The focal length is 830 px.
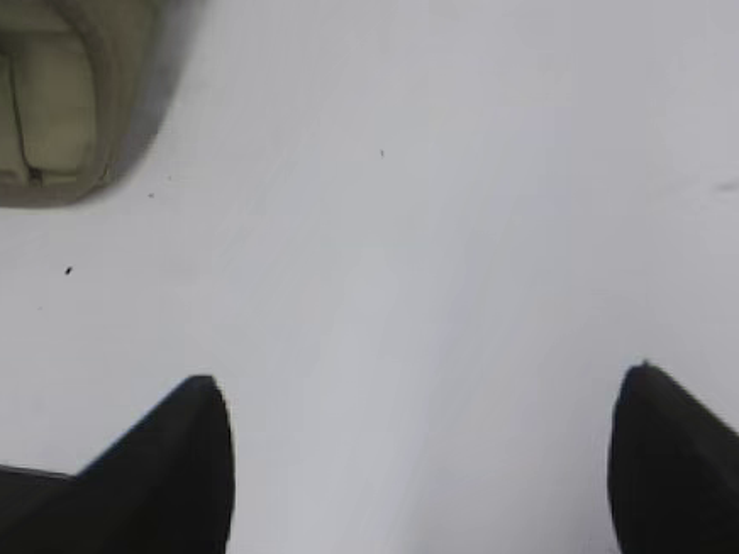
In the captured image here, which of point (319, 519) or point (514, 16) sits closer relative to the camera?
point (319, 519)

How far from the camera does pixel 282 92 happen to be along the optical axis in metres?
0.383

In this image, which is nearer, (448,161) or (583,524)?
(583,524)

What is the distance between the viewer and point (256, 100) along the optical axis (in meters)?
0.383

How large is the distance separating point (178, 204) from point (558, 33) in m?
0.189

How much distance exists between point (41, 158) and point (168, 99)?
6.4 cm

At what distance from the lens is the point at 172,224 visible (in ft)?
1.186

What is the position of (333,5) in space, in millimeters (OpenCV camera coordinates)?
(-17, -130, 401)

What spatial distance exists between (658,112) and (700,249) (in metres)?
0.068

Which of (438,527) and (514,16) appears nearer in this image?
(438,527)

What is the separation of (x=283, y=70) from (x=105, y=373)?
0.156 meters

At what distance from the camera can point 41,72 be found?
337 millimetres

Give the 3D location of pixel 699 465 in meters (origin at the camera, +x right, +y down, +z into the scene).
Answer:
(0.036, 0.020, 0.088)

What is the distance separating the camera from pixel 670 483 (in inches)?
3.73

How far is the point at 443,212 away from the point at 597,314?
0.077 m

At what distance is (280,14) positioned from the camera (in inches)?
15.81

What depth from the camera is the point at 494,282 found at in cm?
33.7

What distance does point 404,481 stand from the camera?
310mm

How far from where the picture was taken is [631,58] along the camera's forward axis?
0.373m

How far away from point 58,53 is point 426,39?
158mm

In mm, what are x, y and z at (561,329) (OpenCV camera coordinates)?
(76, 21, 326)
